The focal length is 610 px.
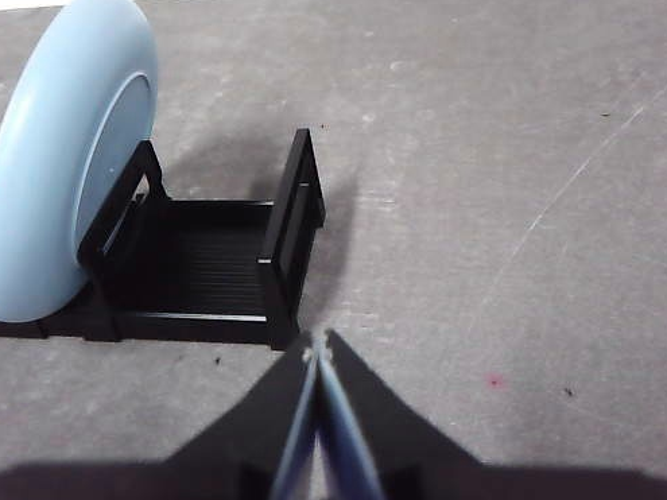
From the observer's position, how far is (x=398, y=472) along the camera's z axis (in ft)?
0.23

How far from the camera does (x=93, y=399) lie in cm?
35.8

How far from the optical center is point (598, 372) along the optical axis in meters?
0.33

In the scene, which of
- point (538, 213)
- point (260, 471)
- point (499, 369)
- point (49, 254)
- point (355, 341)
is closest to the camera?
point (260, 471)

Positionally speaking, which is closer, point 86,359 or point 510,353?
point 510,353

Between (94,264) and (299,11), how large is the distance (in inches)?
17.47

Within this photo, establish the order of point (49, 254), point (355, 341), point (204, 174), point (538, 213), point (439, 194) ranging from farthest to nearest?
1. point (204, 174)
2. point (439, 194)
3. point (538, 213)
4. point (355, 341)
5. point (49, 254)

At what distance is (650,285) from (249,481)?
356 millimetres

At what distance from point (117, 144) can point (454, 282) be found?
22.0 cm

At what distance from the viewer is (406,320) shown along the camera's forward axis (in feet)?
1.21

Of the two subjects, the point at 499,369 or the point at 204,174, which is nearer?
the point at 499,369

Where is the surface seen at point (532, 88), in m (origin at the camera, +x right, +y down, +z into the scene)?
(0.168, -0.137, 0.514)

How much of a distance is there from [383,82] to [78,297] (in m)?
0.33

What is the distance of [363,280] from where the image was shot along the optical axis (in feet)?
1.29

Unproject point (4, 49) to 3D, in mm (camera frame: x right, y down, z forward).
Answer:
(-393, -240, 713)

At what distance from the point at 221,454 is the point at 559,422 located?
0.892 ft

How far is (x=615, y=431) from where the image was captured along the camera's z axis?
30.6cm

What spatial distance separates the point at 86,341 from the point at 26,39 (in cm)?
50.5

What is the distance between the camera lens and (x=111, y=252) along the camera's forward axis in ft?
1.27

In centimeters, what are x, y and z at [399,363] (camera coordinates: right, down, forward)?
(3.8, 6.4, 34.9)

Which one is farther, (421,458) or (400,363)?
(400,363)

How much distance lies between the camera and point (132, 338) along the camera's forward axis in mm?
386

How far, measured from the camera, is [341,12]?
2.173 feet
